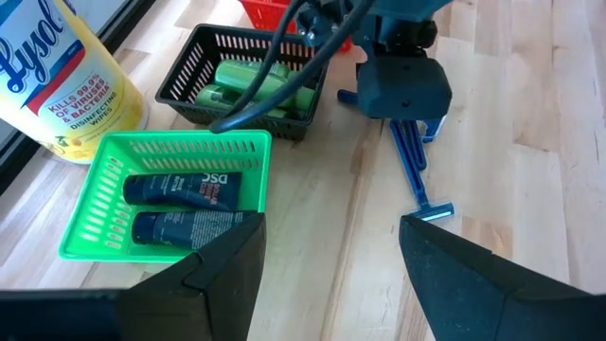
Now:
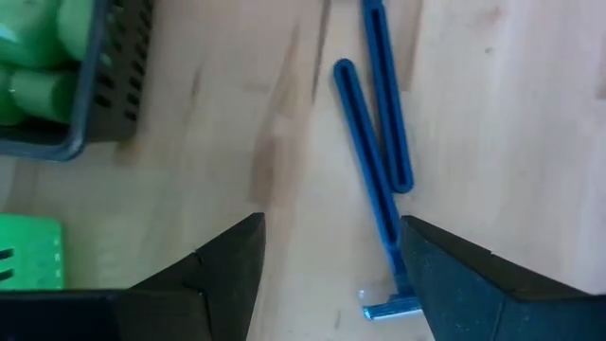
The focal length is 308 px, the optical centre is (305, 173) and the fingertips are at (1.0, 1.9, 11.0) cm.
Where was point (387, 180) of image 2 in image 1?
[415, 165]
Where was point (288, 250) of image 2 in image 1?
[368, 194]
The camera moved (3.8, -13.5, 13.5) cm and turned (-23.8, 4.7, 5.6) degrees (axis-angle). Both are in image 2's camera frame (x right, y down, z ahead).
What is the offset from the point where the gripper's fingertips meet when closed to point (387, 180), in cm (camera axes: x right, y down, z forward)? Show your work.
Same point in image 1: (415, 165)
Lens distortion: small
Corrected for the turn = (415, 165) rotated by (23.8, -4.7, -5.6) degrees = (389, 19)
Shift in y = 19 - 180 = -161 px
Pixels from centre = 19 - 173 = -154 px
Depth = (focal length * move down - pixels from centre * move ahead) / shift = (308 * (-13.5) - (-154) * 13.5) / (-161) = (-4158 - (-2079)) / (-161) = -2079 / (-161) = 12.9 cm
Right of the camera = (x - centre x) * depth / focal length = (387 - 305) * 12.9 / 308 = 3.4 cm
Down from the camera = (y - centre y) * depth / focal length = (180 - 173) * 12.9 / 308 = 0.3 cm
Offset = (right, down, depth) - fingertips = (3.4, 0.3, 12.9) - (1.0, 1.9, 11.0) = (2.4, -1.6, 1.9) cm
Between the fingers? no
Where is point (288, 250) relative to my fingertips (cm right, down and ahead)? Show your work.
Same point in image 1: (368, 194)
Lens distortion: small
Corrected for the turn = (368, 194) rotated by (23.8, -4.7, -5.6) degrees = (340, 57)
Shift in y = 57 - 250 = -193 px
Pixels from centre = 57 - 173 = -116 px
Depth = (focal length * move down - pixels from centre * move ahead) / shift = (308 * (-13.5) - (-116) * 13.5) / (-193) = (-4158 - (-1566)) / (-193) = -2592 / (-193) = 13.4 cm
Right of the camera = (x - centre x) * depth / focal length = (288 - 305) * 13.4 / 308 = -0.7 cm
Down from the camera = (y - centre y) * depth / focal length = (250 - 173) * 13.4 / 308 = 3.3 cm
Offset = (right, down, depth) - fingertips = (-0.7, 3.3, 13.4) - (1.0, 1.9, 11.0) = (-1.7, 1.4, 2.4) cm
Between the fingers? no
